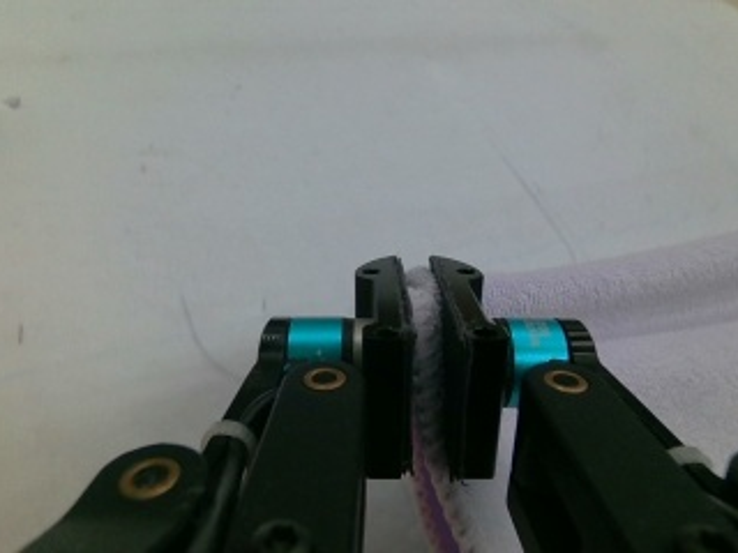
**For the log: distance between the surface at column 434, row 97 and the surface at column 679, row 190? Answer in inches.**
Roughly 4.9 in in a straight line.

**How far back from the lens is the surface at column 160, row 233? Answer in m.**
0.163 m.

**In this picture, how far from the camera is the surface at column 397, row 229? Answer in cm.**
18.6 cm or so.

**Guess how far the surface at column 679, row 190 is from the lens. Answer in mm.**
The camera is 240 mm from the surface at column 679, row 190.

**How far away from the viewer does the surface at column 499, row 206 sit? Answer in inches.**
It's 8.1 in away.

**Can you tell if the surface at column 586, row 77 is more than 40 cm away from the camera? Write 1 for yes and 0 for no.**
0

